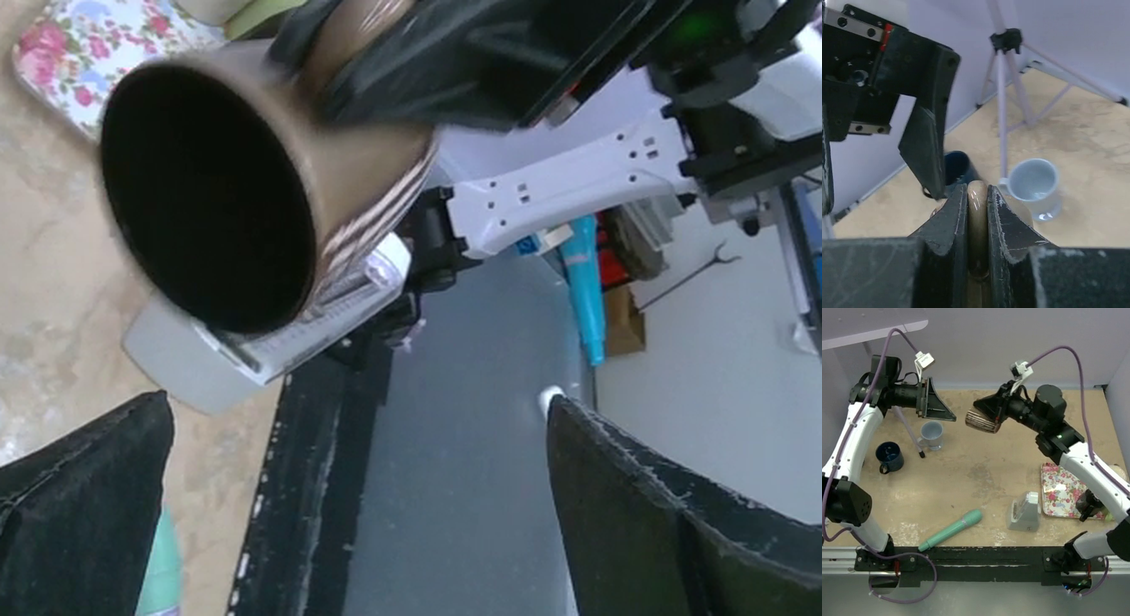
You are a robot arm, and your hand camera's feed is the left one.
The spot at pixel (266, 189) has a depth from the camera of 0.19 metres.
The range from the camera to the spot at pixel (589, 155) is 0.58 metres.
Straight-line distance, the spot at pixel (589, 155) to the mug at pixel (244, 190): 0.45 metres.
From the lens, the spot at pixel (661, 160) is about 0.55 metres away.
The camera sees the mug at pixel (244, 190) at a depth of 0.19 metres.
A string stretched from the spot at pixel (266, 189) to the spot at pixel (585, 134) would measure 0.80 metres.
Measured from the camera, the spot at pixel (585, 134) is 0.92 metres away.
